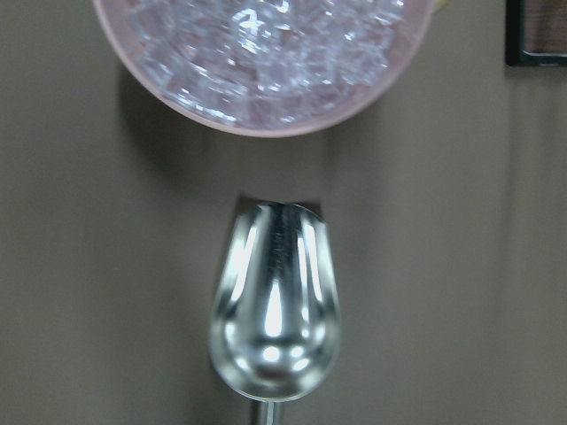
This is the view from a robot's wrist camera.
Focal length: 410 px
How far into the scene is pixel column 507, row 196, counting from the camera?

About 0.362 m

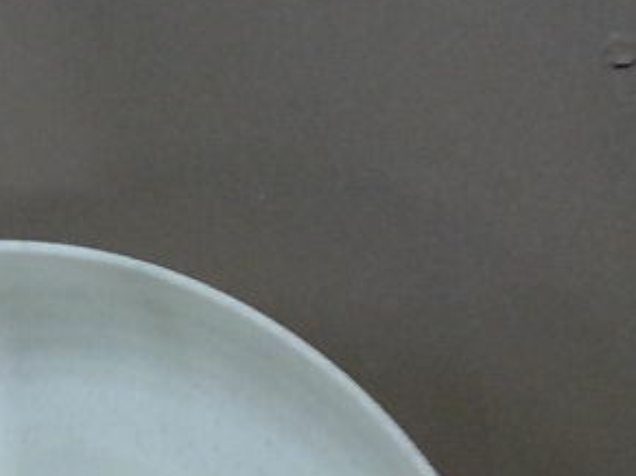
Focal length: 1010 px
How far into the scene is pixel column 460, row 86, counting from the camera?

About 0.197 m

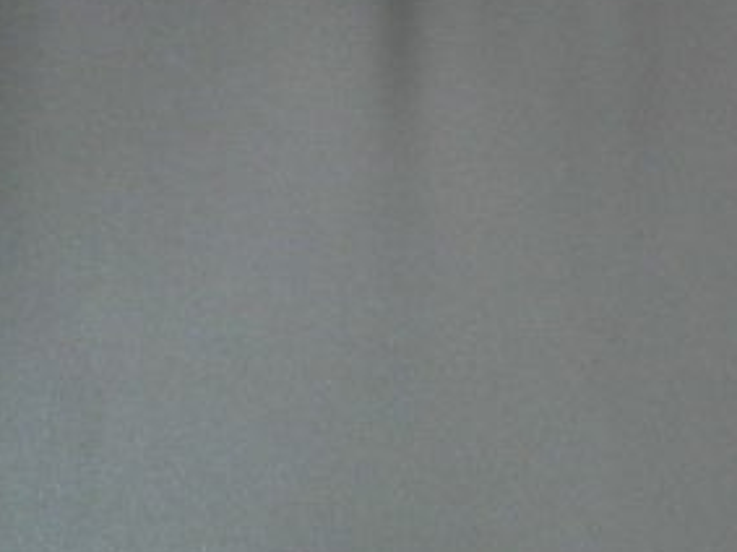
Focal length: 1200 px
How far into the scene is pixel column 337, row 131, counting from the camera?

About 0.348 m

